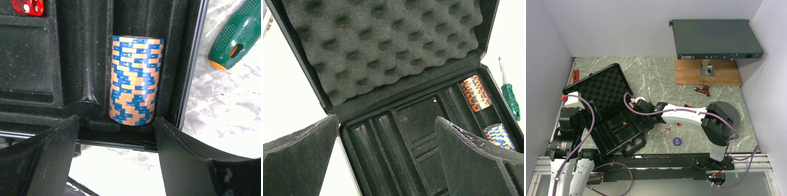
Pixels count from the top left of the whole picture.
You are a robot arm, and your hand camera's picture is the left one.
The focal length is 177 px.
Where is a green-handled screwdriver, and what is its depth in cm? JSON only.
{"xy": [241, 33], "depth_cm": 12.9}
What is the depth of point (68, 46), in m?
0.155
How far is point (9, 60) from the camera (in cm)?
17.2
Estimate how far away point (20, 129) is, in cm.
15.5
